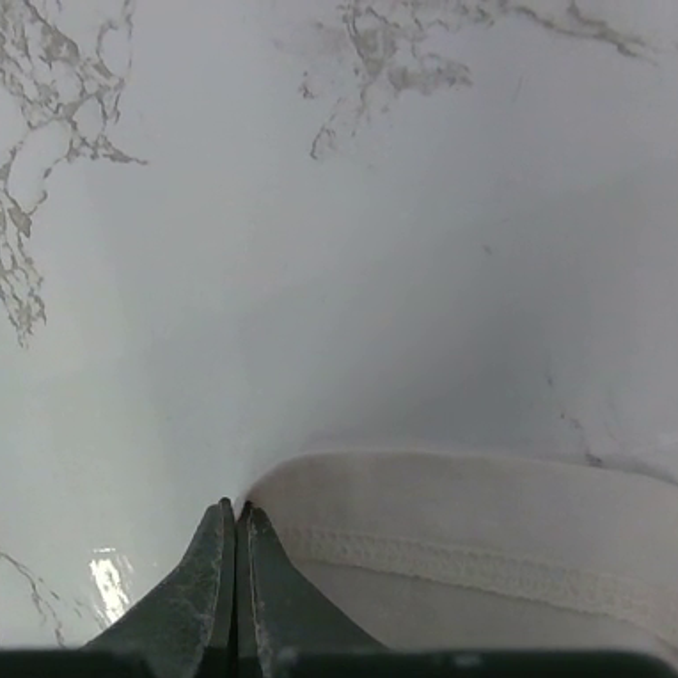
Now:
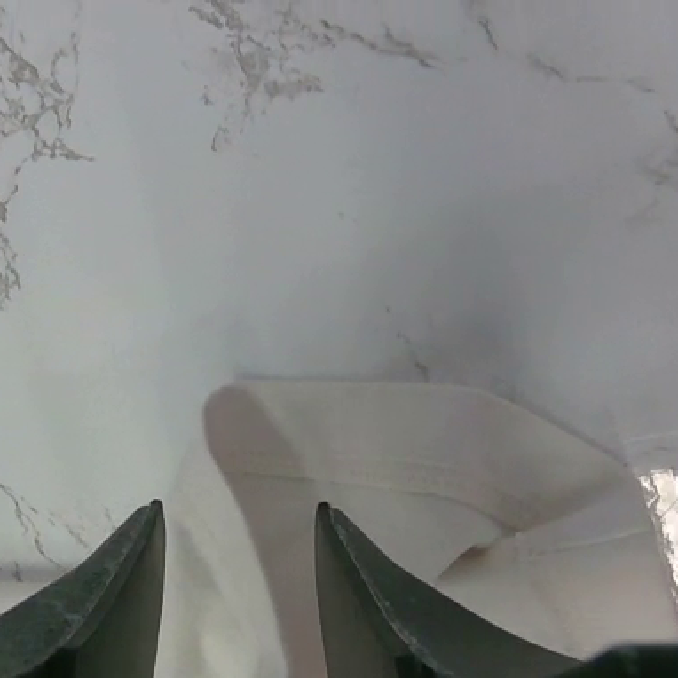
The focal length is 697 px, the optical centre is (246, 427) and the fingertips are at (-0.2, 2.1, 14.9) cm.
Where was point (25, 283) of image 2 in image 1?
[52, 314]
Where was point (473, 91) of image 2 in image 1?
out of view
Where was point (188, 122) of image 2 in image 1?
[279, 119]
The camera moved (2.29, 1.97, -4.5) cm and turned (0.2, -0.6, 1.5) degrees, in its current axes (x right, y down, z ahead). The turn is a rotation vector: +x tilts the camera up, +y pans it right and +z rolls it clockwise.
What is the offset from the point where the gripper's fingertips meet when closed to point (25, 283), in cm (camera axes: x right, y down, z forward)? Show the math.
In image 1: (52, 314)
Lens distortion: small
Corrected for the turn = (52, 314) rotated by (-0.2, 0.6, -1.5) degrees = (57, 322)
Parallax in y = 322 - 283 = 39 px
Pixels from centre = 322 - 427 = -105 px
Depth = (focal length · move down - pixels from centre · move ahead) / parallax = (697 · 1.97 - (-105) · (-4.5)) / 39 = (1373.09 - 472.5) / 39 = 900.59 / 39 = 23.1 cm
Right of the camera = (x - centre x) · depth / focal length = (25 - 246) · 23.1 / 697 = -7.3 cm
Down from the camera = (y - centre y) · depth / focal length = (283 - 427) · 23.1 / 697 = -4.8 cm
From the fingertips = (right, down, depth) - fingertips = (-7.3, -4.8, 23.1) - (-0.2, 2.1, 14.9) = (-7.1, -6.9, 8.2) cm
Between the fingers? no
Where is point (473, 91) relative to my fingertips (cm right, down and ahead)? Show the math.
In image 1: out of view, so can't triangulate
Estimated depth ≈ 16.1 cm
Right of the camera = (x - centre x) · depth / focal length = (473 - 246) · 16.1 / 697 = 5.2 cm
Down from the camera = (y - centre y) · depth / focal length = (91 - 427) · 16.1 / 697 = -7.8 cm
From the fingertips = (right, down, depth) - fingertips = (5.2, -7.8, 16.1) - (-0.2, 2.1, 14.9) = (5.4, -9.9, 1.2) cm
Between the fingers? no
